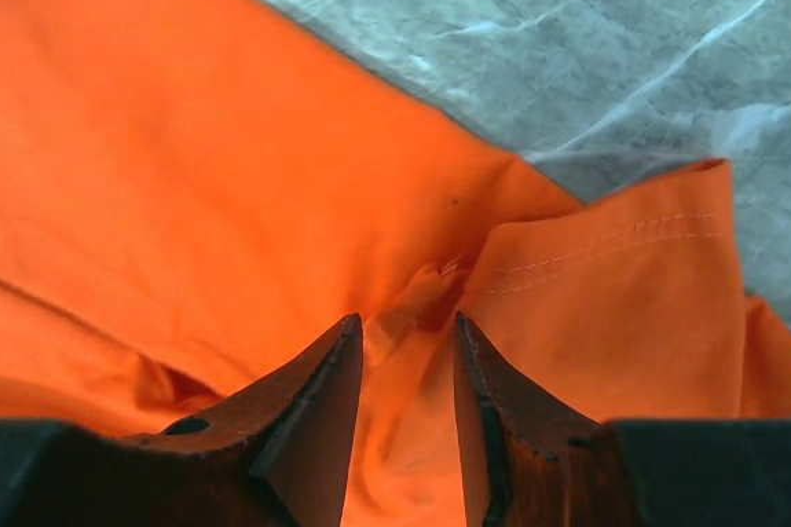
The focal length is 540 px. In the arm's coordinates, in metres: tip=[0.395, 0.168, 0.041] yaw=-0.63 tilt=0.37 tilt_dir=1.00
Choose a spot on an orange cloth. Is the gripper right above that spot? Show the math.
Orange cloth: at (201, 189)
Spot straight below the gripper: (408, 298)
Gap right in the picture: about -0.059 m
Gap up in the picture: about 0.033 m
Picture right, in the arm's axes = (cos(yaw), sin(yaw)) = (cos(-0.63), sin(-0.63)) = (0.808, -0.589)
Picture up, in the arm's axes = (-sin(yaw), cos(yaw)) = (0.589, 0.808)
Move = gap right * picture right + gap up * picture up = -0.059 * (0.808, -0.589) + 0.033 * (0.589, 0.808) = (-0.028, 0.061) m
Target = tip + move = (0.395, 0.168) + (-0.028, 0.061) = (0.367, 0.229) m
Length of the move = sqrt((-0.028)^2 + 0.061^2) = 0.067 m
Lined up (within 0.02 m)? 0.067 >= 0.02, so no
